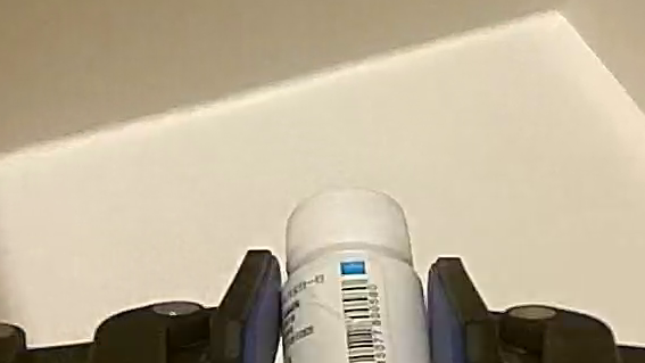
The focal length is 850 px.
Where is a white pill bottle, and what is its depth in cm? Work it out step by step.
Pixel: (353, 335)
Endpoints: (284, 328), (426, 317)
Apparent size = sqrt((426 - 284)^2 + (328 - 317)^2) = 142 px
Real size: about 2.2 cm
Distance = focal length * real size / apparent size = 850 * 2.2 / 142 = 13.2 cm
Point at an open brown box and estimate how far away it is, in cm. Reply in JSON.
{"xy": [266, 26], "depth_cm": 36.0}
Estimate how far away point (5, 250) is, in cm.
31.2
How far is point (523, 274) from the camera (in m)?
0.35
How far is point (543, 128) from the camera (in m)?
0.41
